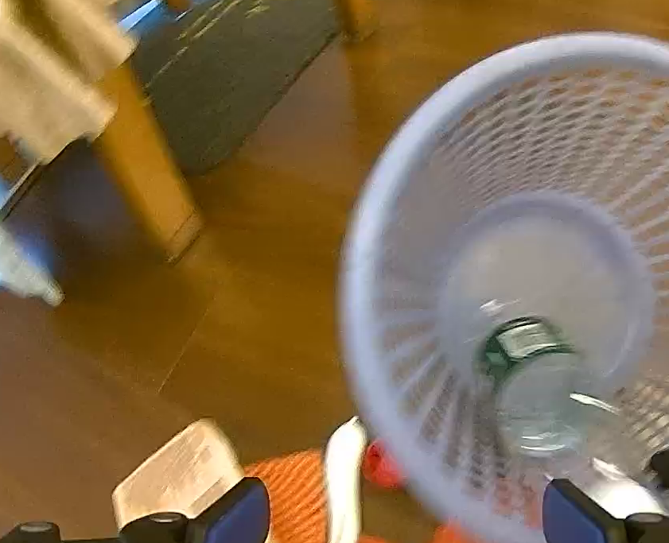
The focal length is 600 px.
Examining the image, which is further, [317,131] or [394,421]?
[317,131]

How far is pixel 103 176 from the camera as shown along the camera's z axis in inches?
27.79

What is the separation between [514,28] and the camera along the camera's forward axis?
0.74 metres

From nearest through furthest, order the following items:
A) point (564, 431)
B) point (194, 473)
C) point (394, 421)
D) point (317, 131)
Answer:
point (394, 421), point (564, 431), point (194, 473), point (317, 131)

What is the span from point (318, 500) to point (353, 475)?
32mm

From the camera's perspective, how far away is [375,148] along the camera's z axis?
632mm

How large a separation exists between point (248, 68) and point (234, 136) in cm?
14.1

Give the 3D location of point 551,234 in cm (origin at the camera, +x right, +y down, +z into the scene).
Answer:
(12.4, -2.3, 32.9)

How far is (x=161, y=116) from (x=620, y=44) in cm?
63.4

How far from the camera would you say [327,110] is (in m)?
0.69

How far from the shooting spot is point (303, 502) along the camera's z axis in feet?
1.29

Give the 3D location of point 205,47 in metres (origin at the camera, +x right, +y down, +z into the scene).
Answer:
(-0.196, -0.335, 0.835)

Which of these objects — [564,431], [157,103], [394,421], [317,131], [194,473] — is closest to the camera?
[394,421]

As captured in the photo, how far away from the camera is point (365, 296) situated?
0.24 m

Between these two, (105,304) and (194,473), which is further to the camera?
(105,304)

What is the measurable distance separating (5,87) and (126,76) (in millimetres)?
107

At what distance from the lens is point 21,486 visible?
0.48 m

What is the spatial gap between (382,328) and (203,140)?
51.7cm

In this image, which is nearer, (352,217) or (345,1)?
(352,217)

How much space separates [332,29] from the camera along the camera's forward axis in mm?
797

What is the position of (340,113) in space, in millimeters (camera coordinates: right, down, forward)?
(4, -184, 679)

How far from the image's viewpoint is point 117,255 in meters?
0.62

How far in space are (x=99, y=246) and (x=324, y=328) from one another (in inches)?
11.55
